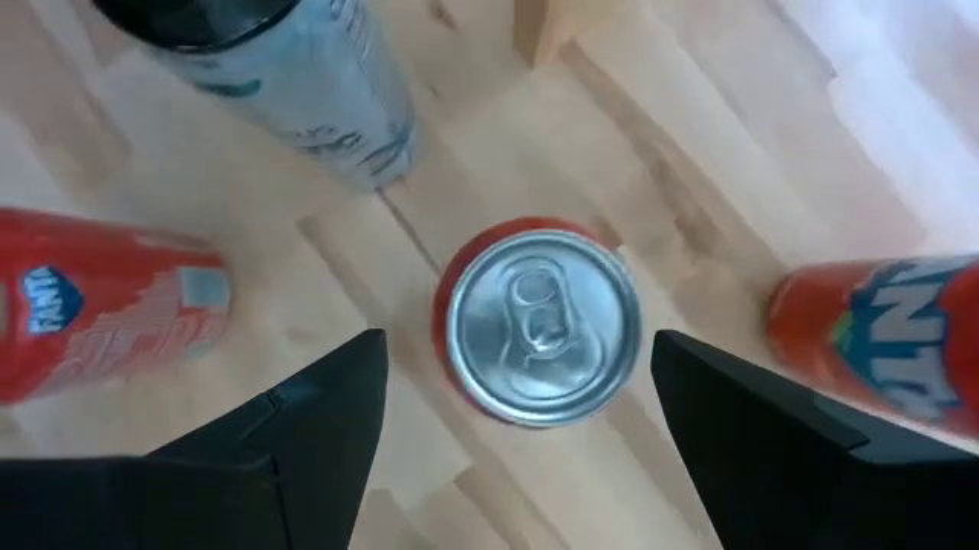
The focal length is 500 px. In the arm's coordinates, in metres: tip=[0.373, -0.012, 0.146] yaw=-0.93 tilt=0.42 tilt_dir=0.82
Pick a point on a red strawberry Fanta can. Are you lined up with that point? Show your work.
Red strawberry Fanta can: at (872, 320)
Where the gripper would land: (534, 343)
Error right in the image ≈ 0.126 m
Error up in the image ≈ 0.005 m
Image right, in the arm's axes = (cos(yaw), sin(yaw)) = (cos(-0.93), sin(-0.93)) = (0.598, -0.802)
Image up, in the arm's axes = (-sin(yaw), cos(yaw)) = (0.802, 0.598)
Move = error right * image right + error up * image up = 0.126 * (0.598, -0.802) + 0.005 * (0.802, 0.598) = (0.079, -0.098) m
Target = tip + move = (0.373, -0.012) + (0.079, -0.098) = (0.452, -0.110) m
Distance to move = sqrt(0.079^2 + (-0.098)^2) = 0.126 m
Lined up (within 0.02 m)? 0.126 >= 0.02, so no
